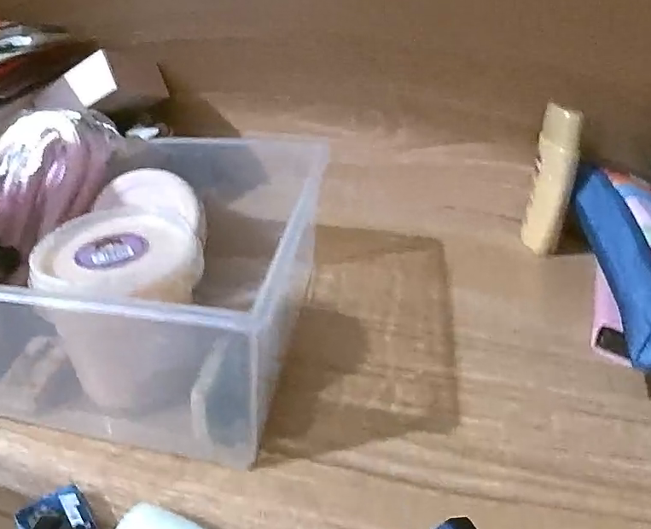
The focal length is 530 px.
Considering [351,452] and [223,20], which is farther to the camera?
[223,20]

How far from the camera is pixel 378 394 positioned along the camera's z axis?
222 millimetres

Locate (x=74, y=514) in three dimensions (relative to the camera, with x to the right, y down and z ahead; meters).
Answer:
(-0.086, 0.083, 0.151)

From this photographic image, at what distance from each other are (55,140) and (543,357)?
285 millimetres

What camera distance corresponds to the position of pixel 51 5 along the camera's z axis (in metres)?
0.360

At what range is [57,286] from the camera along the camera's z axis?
17.0 centimetres

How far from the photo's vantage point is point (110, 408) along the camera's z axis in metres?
0.176

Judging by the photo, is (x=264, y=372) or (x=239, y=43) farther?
(x=239, y=43)

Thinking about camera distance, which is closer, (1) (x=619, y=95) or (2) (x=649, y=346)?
(2) (x=649, y=346)

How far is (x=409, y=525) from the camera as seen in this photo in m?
0.166

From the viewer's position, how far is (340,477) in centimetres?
18.3

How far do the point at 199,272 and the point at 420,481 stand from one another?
0.113 metres

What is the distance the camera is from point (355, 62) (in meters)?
0.358

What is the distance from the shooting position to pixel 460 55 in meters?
0.340

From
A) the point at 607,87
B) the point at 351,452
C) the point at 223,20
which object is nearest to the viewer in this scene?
the point at 351,452

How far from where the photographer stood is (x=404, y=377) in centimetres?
23.3

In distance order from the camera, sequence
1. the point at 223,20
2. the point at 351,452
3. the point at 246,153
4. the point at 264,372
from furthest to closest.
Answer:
the point at 223,20 > the point at 246,153 > the point at 351,452 > the point at 264,372

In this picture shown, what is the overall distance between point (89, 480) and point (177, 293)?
8.0 centimetres

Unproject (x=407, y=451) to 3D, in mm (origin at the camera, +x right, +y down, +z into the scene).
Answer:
(33, 72, 195)

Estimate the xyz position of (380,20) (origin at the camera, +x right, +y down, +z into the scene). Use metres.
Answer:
(0.042, -0.172, 0.339)

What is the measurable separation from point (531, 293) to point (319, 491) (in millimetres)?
191

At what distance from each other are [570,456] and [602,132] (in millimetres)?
246

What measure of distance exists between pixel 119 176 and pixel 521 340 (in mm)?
234
